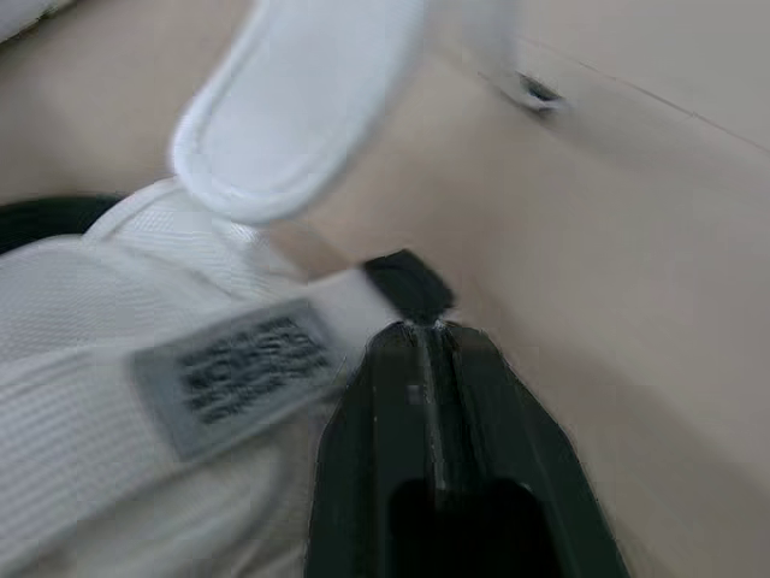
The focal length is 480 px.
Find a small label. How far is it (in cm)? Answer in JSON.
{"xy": [218, 384], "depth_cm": 6.9}
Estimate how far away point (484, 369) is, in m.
0.072
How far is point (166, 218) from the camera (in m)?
0.116
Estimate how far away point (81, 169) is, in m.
0.182
